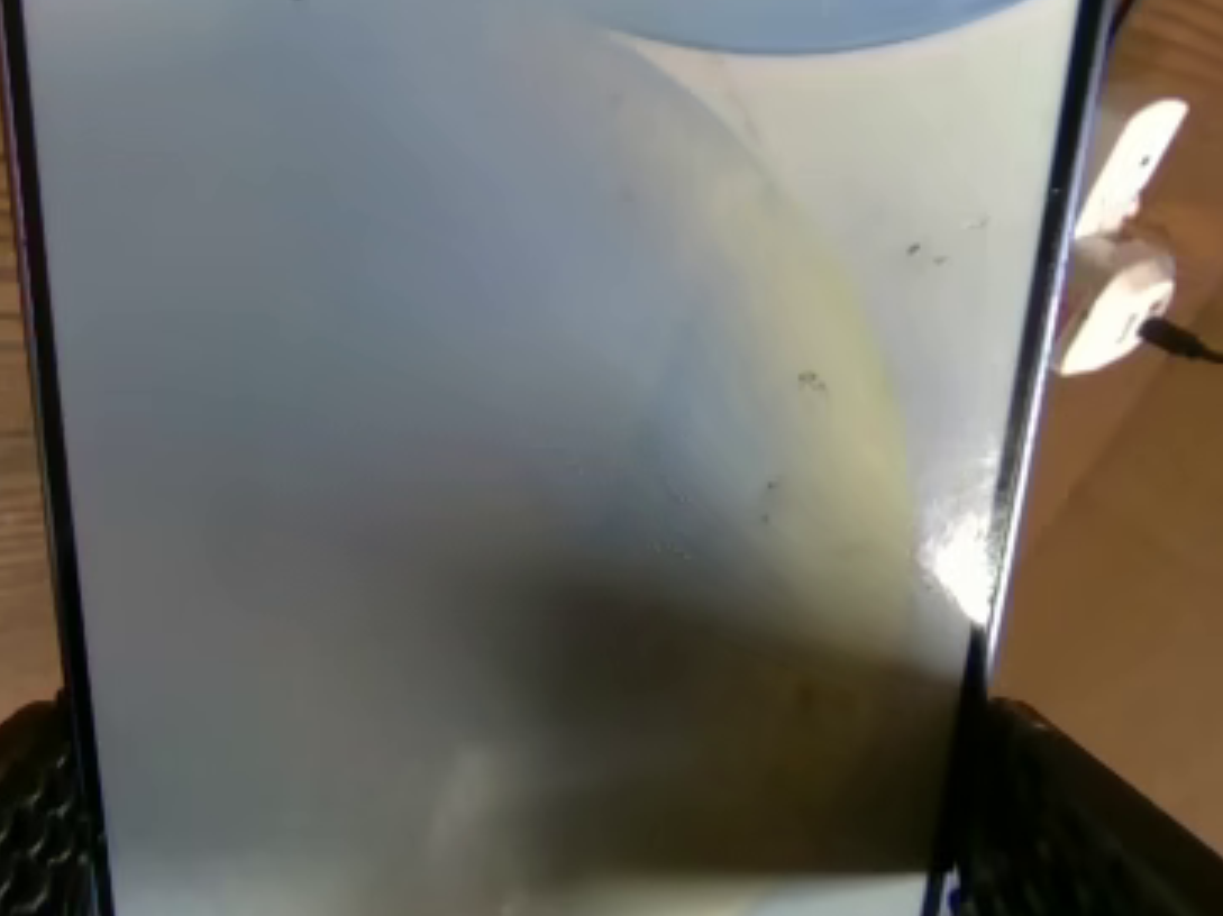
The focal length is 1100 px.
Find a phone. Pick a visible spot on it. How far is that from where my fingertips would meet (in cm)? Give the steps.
Where the fingertips would meet: at (467, 766), depth: about 9.5 cm
Phone: at (554, 75), depth: about 7.4 cm
Ahead = object depth - fingertip depth = 7.4 - 9.5 = -2.1 cm
Right of the fingertips: about 0.6 cm
Down from the fingertips: about -5.4 cm
Distance = sqrt(ahead^2 + right^2 + down^2) = sqrt((-2.1)^2 + 0.6^2 + (-5.4)^2) = 5.8 cm
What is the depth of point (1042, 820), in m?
0.07
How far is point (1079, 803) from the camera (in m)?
0.07
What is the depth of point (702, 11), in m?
0.07
